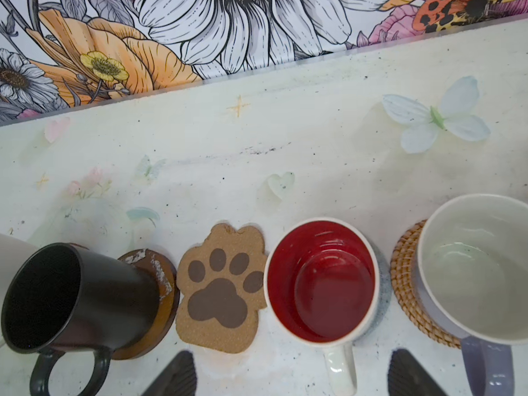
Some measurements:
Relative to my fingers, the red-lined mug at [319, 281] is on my right.
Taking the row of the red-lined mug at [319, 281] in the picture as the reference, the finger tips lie below it.
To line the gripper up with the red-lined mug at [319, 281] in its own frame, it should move 1 inch right and 5 inches down.
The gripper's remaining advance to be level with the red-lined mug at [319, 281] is 6 inches.
